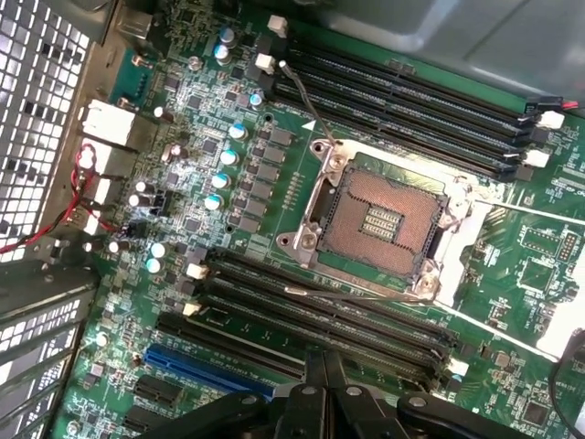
Is the bare CPU socket more than 2 inches wide, edge to edge? (yes/no)
Yes.
Checking: how far is the green motherboard from my camera right now? (Unit: inches)
8.1 inches or so.
